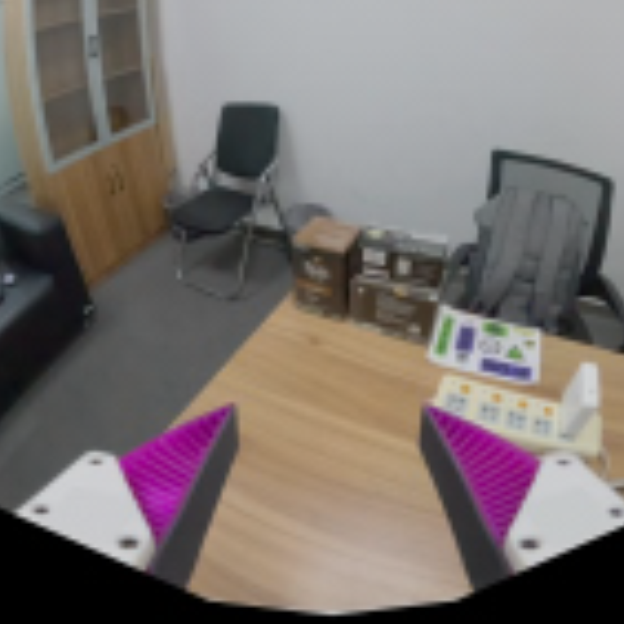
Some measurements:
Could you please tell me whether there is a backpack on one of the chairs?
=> Yes, there is.
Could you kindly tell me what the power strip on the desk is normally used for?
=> Plugging in electrical devices.
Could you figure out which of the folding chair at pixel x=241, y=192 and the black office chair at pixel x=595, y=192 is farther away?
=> the folding chair
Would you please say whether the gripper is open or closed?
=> The gripper is open.
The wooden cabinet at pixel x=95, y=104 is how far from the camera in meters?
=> ~1.46 meters
